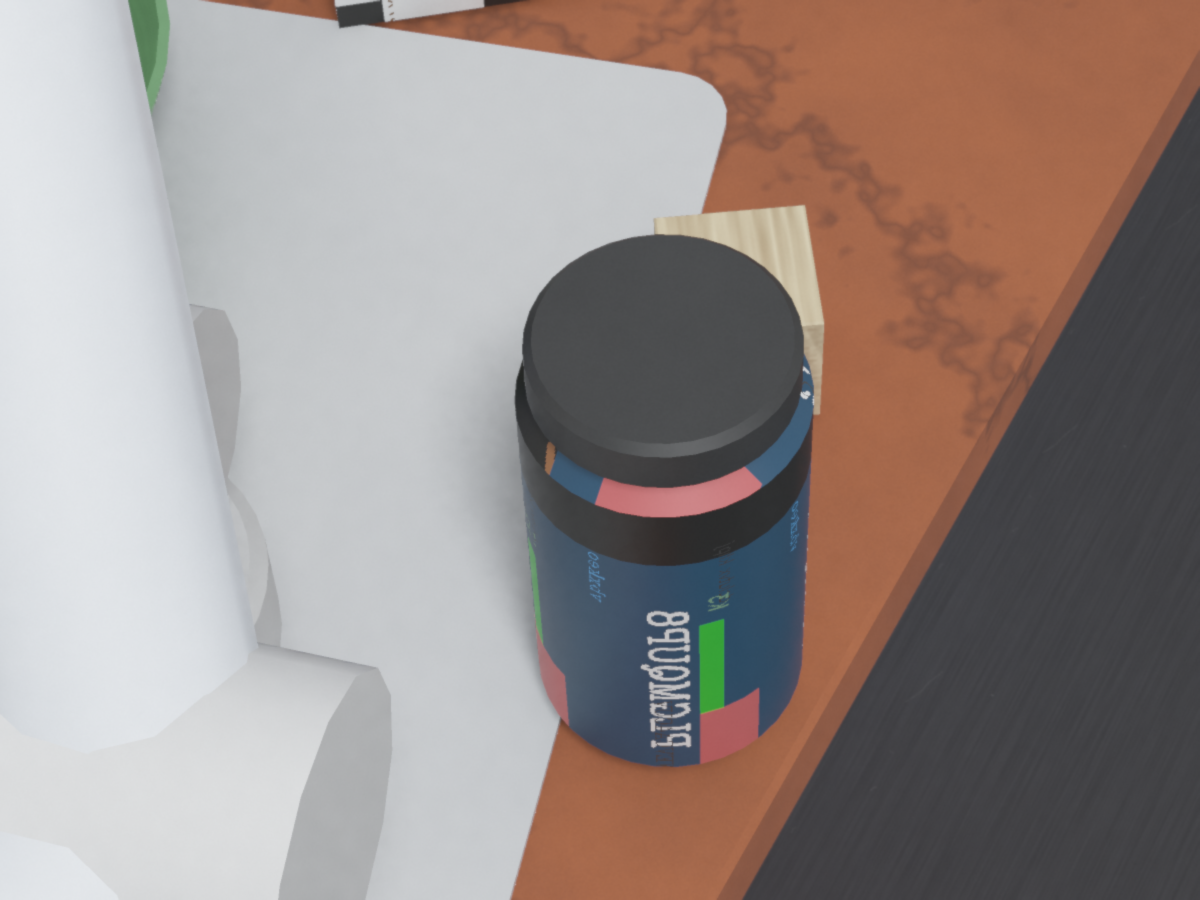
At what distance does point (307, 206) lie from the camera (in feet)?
2.67

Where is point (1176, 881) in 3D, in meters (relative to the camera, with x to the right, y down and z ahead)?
(0.310, 0.232, 1.567)

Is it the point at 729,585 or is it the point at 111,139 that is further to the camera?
the point at 729,585

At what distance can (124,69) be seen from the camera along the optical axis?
18.52 inches

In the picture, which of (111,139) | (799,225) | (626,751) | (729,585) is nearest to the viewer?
(111,139)

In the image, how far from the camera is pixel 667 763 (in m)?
0.70

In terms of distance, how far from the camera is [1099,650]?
1.65 m

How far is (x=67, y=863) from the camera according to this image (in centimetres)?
48.0

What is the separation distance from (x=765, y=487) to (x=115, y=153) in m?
0.20

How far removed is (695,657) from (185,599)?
19.8 centimetres

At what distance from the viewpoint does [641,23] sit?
33.58 inches

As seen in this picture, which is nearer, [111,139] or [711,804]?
[111,139]

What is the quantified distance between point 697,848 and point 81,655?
0.25 m

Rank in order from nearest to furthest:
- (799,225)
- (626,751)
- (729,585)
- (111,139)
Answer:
(111,139) → (729,585) → (626,751) → (799,225)

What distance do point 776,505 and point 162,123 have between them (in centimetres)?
28.3

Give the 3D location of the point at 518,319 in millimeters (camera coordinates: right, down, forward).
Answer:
(-22, -35, 788)

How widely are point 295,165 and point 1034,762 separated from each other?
0.89m

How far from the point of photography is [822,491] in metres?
0.75

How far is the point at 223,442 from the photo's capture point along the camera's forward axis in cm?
67.0

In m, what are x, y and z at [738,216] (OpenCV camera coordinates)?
(0.036, -0.060, 0.755)

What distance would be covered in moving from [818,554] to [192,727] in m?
0.29

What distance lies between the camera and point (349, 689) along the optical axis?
49.5cm
